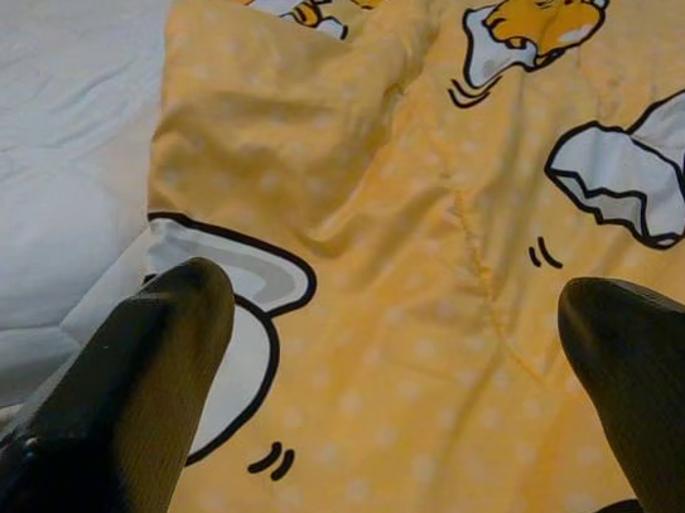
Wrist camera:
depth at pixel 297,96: 34.9 centimeters
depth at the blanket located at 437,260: 33.4 centimeters
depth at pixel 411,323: 30.4 centimeters
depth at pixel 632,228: 33.6 centimeters
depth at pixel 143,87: 45.7 centimeters
